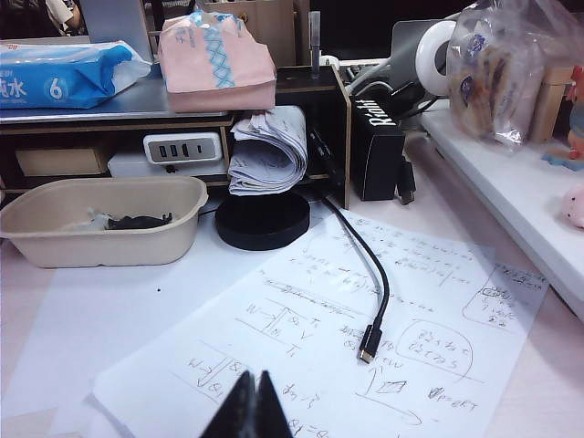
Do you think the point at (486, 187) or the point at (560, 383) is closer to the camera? the point at (560, 383)
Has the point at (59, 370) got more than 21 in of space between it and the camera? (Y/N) N
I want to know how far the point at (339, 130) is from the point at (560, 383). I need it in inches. 11.7 in
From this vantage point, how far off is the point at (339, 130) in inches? 17.7 in
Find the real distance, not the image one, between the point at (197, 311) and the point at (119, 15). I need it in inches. 15.7 in
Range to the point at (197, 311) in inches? 13.2 in
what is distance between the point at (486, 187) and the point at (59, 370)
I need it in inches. 15.3 in
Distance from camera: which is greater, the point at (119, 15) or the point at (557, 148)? the point at (119, 15)
